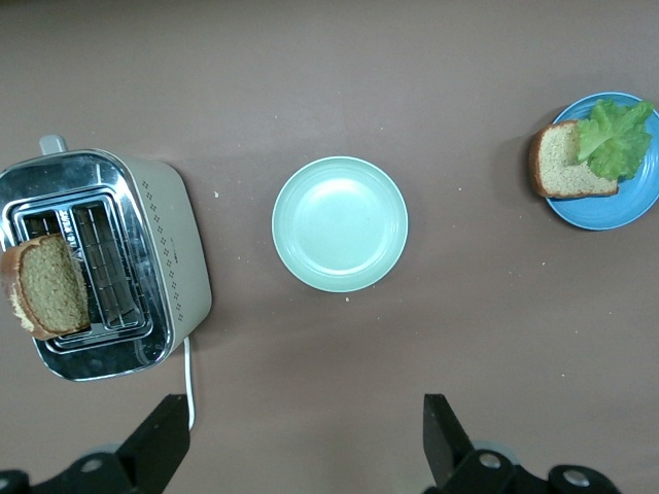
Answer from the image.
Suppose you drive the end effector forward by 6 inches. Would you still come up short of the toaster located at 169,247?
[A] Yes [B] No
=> [A]
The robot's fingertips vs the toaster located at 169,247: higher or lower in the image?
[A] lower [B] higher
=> [A]
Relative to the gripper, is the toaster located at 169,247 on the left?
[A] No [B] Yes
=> [B]
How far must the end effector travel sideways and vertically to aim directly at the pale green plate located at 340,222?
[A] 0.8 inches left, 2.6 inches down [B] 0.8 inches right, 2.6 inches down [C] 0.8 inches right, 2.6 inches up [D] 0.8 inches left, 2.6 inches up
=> [C]
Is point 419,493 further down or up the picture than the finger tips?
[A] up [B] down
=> [B]
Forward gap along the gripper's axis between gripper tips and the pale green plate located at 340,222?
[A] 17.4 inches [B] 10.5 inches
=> [A]
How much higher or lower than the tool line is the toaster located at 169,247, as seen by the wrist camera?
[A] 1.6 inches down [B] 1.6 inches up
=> [B]
